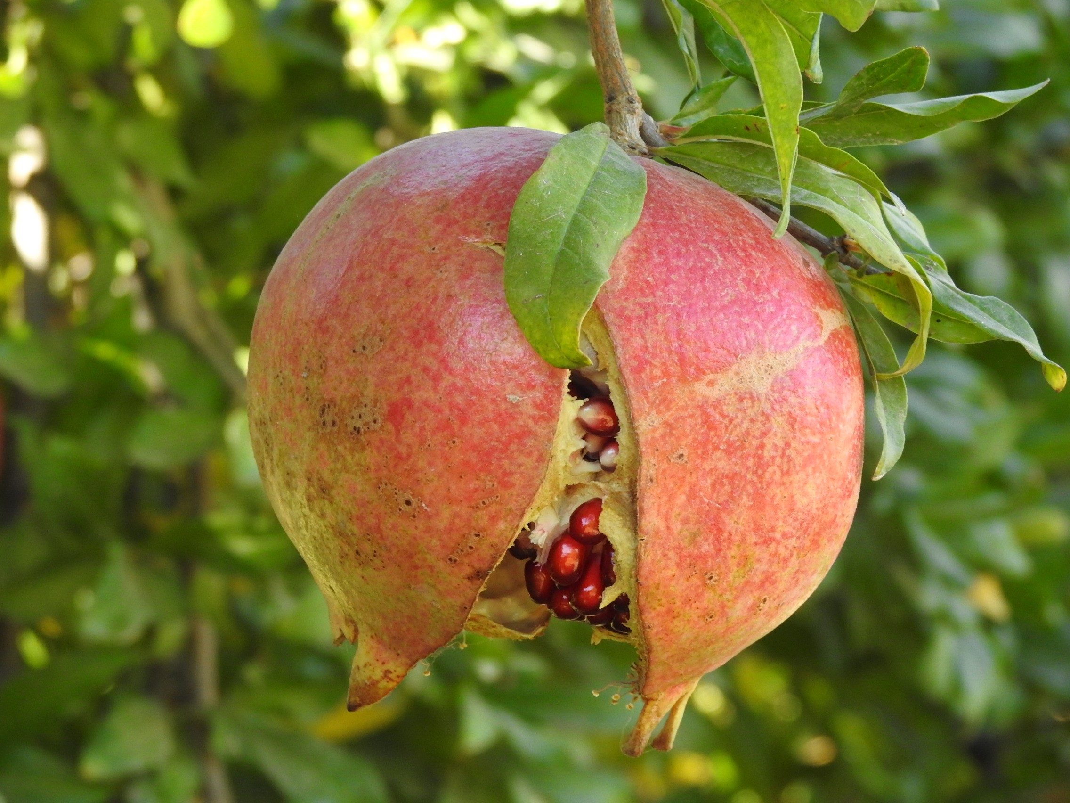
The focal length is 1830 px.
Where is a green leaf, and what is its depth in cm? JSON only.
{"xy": [815, 195], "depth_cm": 30.4}
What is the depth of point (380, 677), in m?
0.312
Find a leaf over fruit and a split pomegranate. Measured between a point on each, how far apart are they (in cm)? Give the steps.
Leaf over fruit: pixel (569, 239), depth ≈ 28.4 cm
Split pomegranate: pixel (514, 428), depth ≈ 28.8 cm
Offset across the image ≈ 3.1 cm
Depth offset = 28.8 − 28.4 = 0.4 cm
Straight-line distance = √(offset across the image² + depth offset²) = √(3.1² + 0.4²) = 3.1 cm
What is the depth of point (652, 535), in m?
0.292
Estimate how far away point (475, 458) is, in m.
0.288
